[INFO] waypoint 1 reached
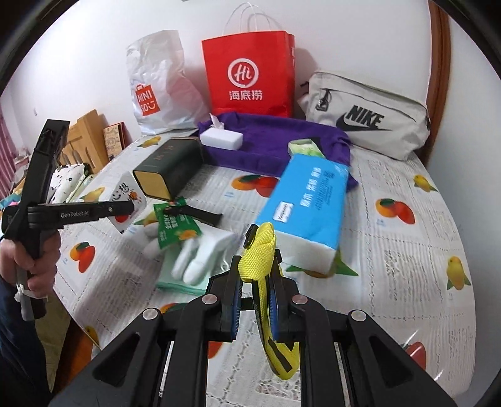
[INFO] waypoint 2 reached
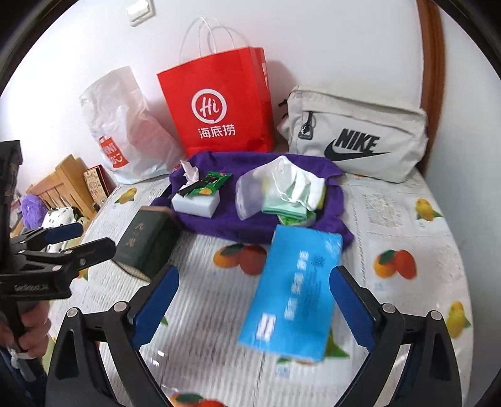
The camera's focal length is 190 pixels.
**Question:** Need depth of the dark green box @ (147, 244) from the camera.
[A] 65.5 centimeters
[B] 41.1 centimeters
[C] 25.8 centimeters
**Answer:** C

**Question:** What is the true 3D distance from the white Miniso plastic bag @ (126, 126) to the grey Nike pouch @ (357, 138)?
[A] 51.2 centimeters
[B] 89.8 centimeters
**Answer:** A

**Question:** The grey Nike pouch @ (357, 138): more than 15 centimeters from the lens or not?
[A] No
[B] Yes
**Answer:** B

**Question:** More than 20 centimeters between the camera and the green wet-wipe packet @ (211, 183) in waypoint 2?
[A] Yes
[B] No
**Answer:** A

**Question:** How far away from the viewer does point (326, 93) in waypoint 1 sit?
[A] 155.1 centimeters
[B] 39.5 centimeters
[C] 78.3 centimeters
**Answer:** B

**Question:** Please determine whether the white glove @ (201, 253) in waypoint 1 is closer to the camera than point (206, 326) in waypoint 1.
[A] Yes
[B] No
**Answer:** B

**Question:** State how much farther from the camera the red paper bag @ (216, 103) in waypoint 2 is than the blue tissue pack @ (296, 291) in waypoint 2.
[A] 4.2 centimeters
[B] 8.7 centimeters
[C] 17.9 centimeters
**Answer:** C

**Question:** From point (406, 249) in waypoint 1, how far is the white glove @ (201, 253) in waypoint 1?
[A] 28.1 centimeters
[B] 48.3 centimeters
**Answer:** A

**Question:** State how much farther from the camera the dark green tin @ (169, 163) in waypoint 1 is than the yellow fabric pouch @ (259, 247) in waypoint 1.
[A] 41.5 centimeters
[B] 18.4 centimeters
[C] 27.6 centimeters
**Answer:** B

